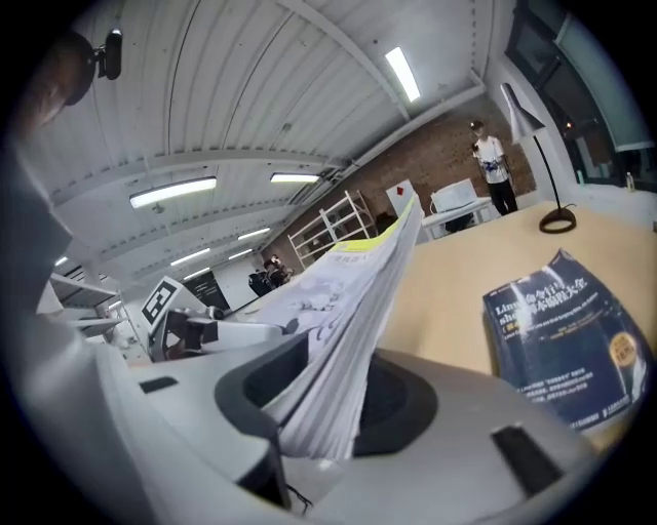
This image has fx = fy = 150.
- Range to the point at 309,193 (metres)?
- It's about 4.12 meters away.
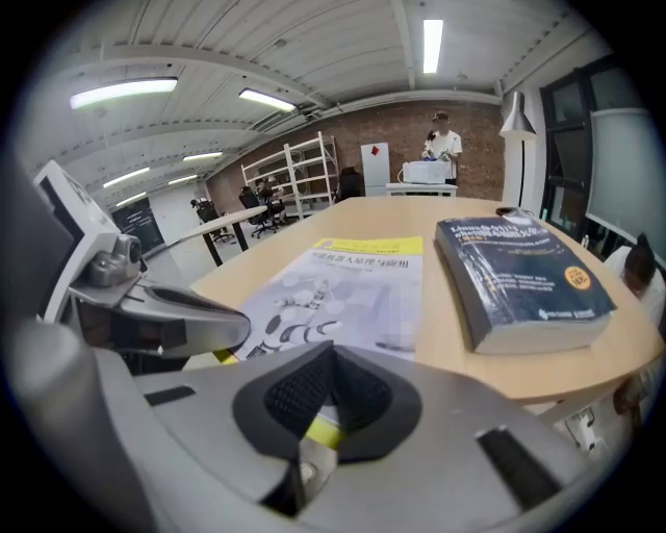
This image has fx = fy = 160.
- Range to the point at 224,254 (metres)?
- It's about 2.88 meters away.
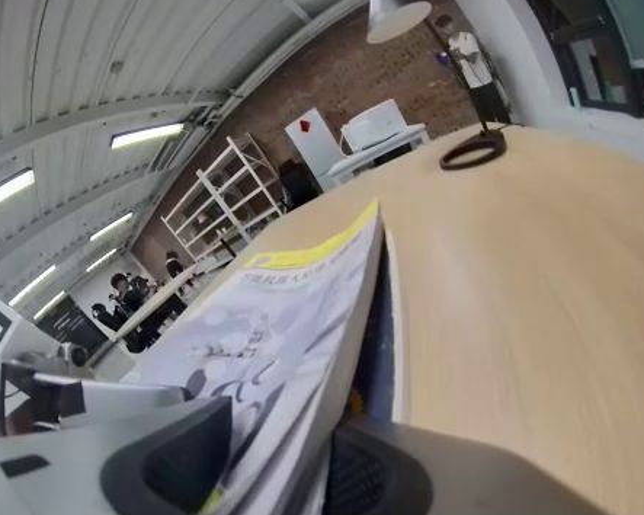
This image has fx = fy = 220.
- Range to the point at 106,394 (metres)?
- It's about 0.07 meters away.
